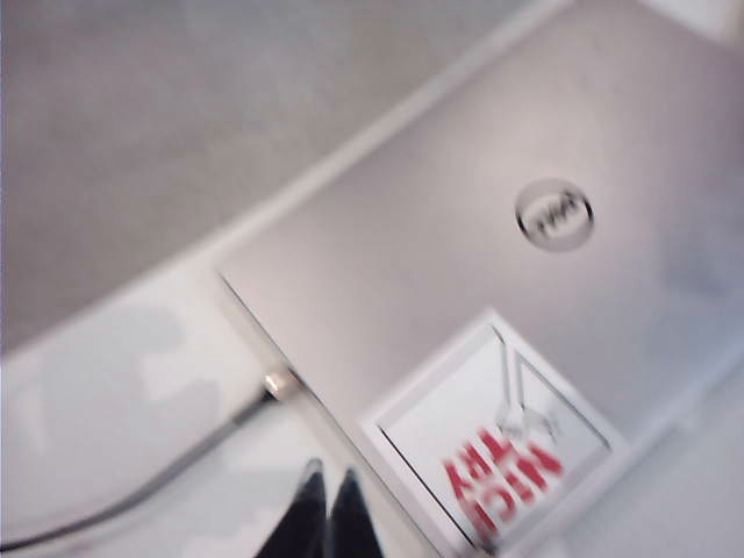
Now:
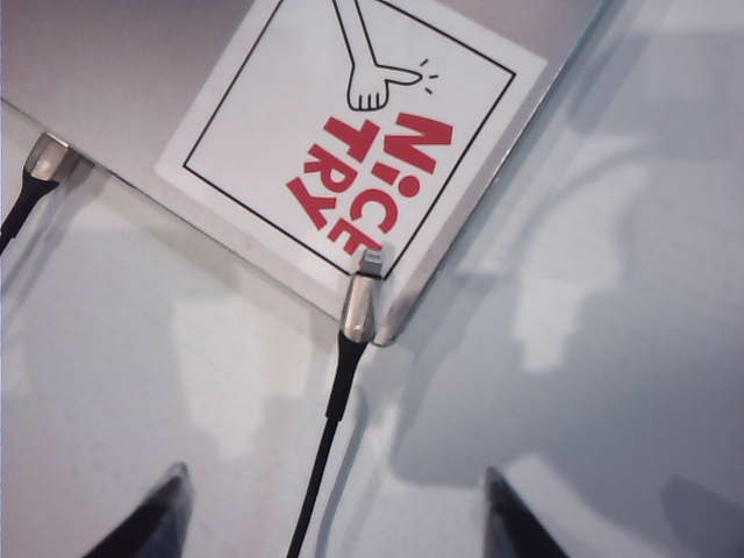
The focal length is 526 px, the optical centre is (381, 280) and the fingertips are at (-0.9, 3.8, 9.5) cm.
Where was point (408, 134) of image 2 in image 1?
[533, 458]
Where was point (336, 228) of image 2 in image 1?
[470, 506]
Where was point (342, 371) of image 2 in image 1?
out of view
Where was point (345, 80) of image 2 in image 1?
[498, 407]
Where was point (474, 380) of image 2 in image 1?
out of view
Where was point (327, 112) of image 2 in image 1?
[481, 422]
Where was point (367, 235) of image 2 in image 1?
[490, 518]
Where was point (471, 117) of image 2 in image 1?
[576, 464]
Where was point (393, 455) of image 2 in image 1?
out of view
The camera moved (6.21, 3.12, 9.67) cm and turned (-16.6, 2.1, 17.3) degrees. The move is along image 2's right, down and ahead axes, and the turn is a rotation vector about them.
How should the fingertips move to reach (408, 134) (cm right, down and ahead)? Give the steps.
In image 1: (533, 458)
Lens distortion: small
Without the rotation = (533, 458) rotated by (16.6, -2.1, -17.3) degrees = (528, 254)
Parallax in x = 528 − 408 = 120 px
Pixels from centre = 528 − 381 = 147 px
Depth = (focal length × move right − pixels from centre × move ahead) / parallax = (526 × 6.21 − 147 × 9.67) / 120 = (3266.46 − 1421.49) / 120 = 1844.97 / 120 = 15.4 cm
Right of the camera = (x − centre x) × depth / focal length = (408 − 381) × 15.4 / 526 = 0.8 cm
Down from the camera = (y − centre y) × depth / focal length = (134 − 280) × 15.4 / 526 = -4.3 cm
From the fingertips = (right, down, depth) − fingertips = (0.8, -4.3, 15.4) − (-0.9, 3.8, 9.5) = (1.7, -8.1, 5.9) cm
Would the fingertips close on that exact spot? no
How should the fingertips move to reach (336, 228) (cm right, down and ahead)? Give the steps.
In image 1: (470, 506)
Lens distortion: small
Without the rotation = (470, 506) rotated by (16.6, -2.1, -17.3) degrees = (482, 312)
Parallax in x = 482 − 336 = 146 px
Pixels from centre = 482 − 381 = 101 px
Depth = (focal length × move right − pixels from centre × move ahead) / parallax = (526 × 6.21 − 101 × 9.67) / 146 = (3266.46 − 976.67) / 146 = 2289.79 / 146 = 15.7 cm
Right of the camera = (x − centre x) × depth / focal length = (336 − 381) × 15.7 / 526 = -1.3 cm
Down from the camera = (y − centre y) × depth / focal length = (228 − 280) × 15.7 / 526 = -1.6 cm
From the fingertips = (right, down, depth) − fingertips = (-1.3, -1.6, 15.7) − (-0.9, 3.8, 9.5) = (-0.4, -5.4, 6.2) cm
Would the fingertips close on that exact spot? no
